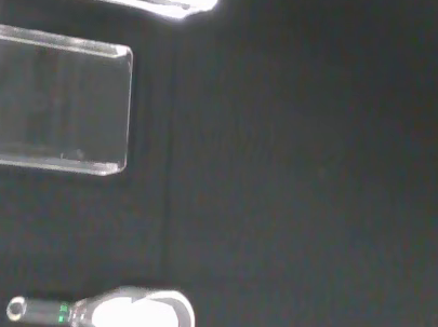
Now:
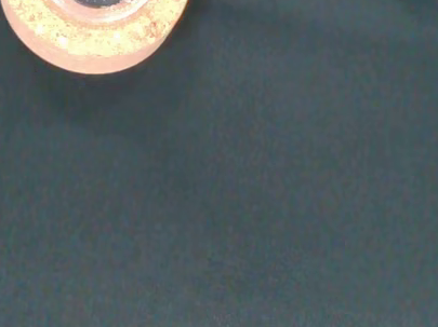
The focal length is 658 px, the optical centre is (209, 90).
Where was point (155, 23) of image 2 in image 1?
out of view
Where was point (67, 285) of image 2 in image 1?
out of view
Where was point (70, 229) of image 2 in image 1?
out of view
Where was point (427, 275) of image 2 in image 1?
out of view
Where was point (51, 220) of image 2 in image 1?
out of view
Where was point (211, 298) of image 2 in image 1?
out of view
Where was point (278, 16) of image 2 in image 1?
out of view
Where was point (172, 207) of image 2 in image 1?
out of view
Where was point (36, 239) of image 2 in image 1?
out of view
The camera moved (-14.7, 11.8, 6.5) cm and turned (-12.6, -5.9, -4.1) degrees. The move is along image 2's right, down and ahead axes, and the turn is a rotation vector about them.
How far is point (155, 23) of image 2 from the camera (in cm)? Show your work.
Match in image 1: out of view, so can't triangulate
Depth ≈ 27.6 cm
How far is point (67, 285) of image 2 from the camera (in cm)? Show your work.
Match in image 1: out of view, so can't triangulate
Depth ≈ 26.8 cm
